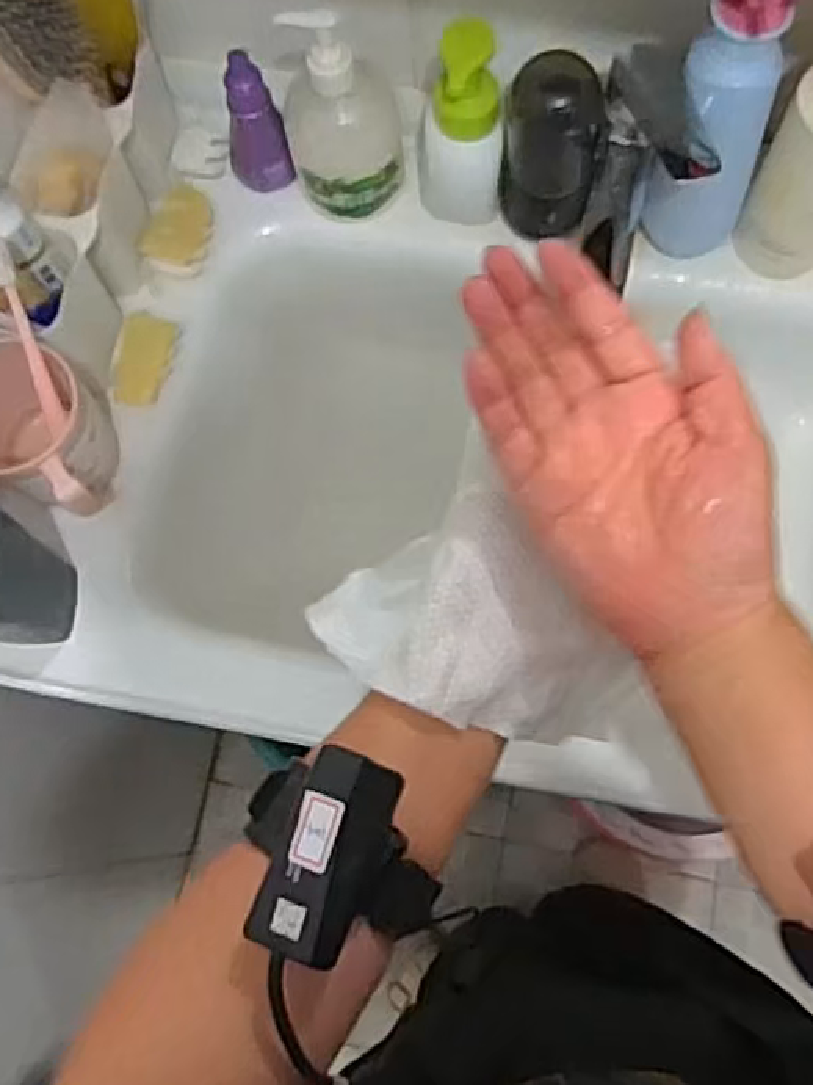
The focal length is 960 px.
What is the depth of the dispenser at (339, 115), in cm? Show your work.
Endpoints: (326, 9), (356, 220)
Actual span ≈ 14.9 cm
Span in pixels = sqrt((356 - 326)^2 + (220 - 9)^2) = 213 px
Distance = focal length * actual span / span in pixels = 960 * 14.9 / 213 = 67.2 cm
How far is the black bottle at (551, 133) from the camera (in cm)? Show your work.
Endpoints: (559, 48), (546, 238)
Actual span ≈ 13.1 cm
Span in pixels = sqrt((559 - 546)^2 + (238 - 48)^2) = 190 px
Distance = focal length * actual span / span in pixels = 960 * 13.1 / 190 = 66.2 cm
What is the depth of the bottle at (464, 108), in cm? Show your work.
Endpoints: (460, 16), (460, 224)
Actual span ≈ 14.6 cm
Span in pixels = 224 - 16 = 208 px
Distance = focal length * actual span / span in pixels = 960 * 14.6 / 208 = 67.4 cm
